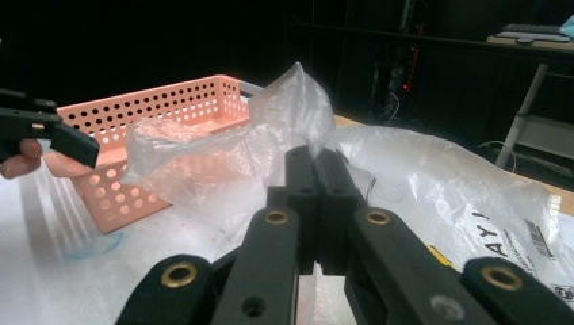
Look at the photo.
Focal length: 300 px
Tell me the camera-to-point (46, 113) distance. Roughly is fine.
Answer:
Around 10 inches
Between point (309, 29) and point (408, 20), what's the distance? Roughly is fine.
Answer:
Around 33 inches
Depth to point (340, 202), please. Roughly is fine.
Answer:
Around 3 inches
